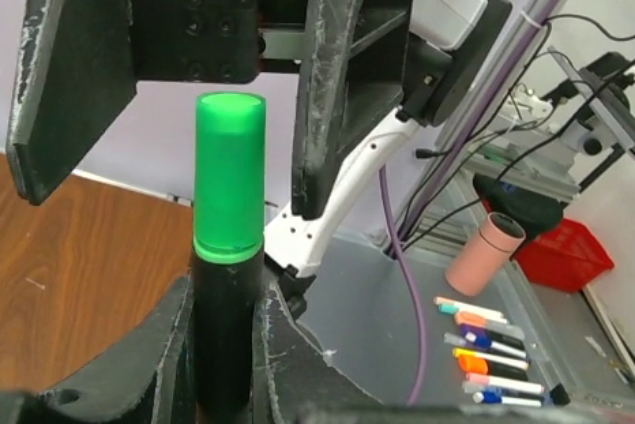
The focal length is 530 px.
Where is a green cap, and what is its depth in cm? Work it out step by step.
Position in the image: (229, 120)
Opposite edges: (228, 263), (231, 93)
Apparent span = √((231 - 228)² + (263 - 93)²) = 170 px
Actual span ≈ 3.4 cm
Depth = focal length × actual span / apparent span = 530 × 3.4 / 170 = 10.6 cm
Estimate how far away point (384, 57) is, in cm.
15.6
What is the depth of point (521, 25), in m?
0.687
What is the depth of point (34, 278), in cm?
62.4
